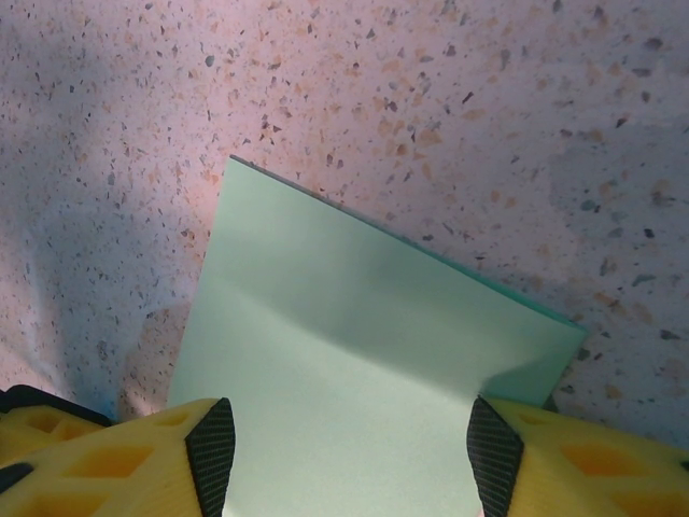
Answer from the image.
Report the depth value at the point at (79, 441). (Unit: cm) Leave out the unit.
7.1
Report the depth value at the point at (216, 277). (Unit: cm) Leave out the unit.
13.0
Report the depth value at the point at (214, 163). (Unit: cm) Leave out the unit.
12.4
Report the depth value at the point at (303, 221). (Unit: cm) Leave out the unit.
11.0
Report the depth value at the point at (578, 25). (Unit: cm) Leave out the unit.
7.3
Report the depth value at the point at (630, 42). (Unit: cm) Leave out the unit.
7.0
